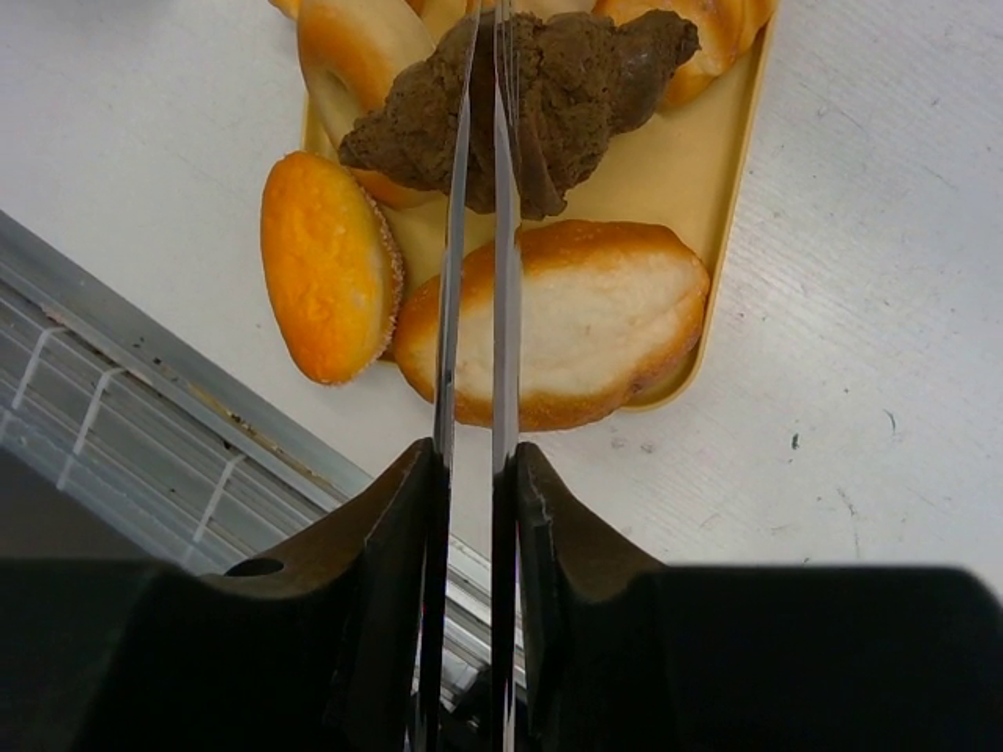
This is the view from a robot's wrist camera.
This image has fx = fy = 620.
**From the small orange roll at pixel (329, 249) to the croissant at pixel (723, 39): what is the 3D move in camera-relative left/right, up/down and forward/back? [inches]**
right 6.8 / up 3.2 / back 1.1

**Starting from the tray at pixel (674, 171), which way in the image do you go to reach the croissant: up or down?**
up

**Is the width of the small orange roll greater than 6 in? Yes or no?**
No.

